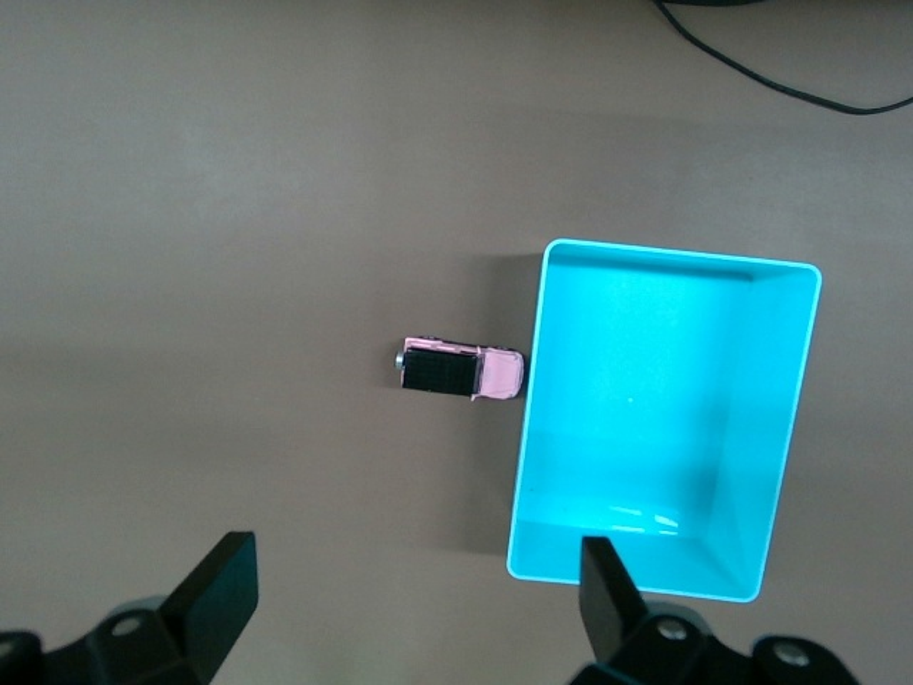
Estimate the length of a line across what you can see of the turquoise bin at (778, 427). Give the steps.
Actual size ≈ 24.0 cm
Edges: (526, 405), (790, 436)
Apparent size = √((790 - 526)² + (436 - 405)²) = 266 px
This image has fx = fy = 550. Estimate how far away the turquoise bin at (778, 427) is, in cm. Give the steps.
Distance = focal length × actual size / apparent size = 550 × 24.0 / 266 = 49.6 cm
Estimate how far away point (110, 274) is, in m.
0.569
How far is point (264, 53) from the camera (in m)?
0.531
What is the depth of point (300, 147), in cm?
54.3
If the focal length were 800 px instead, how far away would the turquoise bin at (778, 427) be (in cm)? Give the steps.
Distance = focal length × actual size / apparent size = 800 × 24.0 / 266 = 72.2 cm
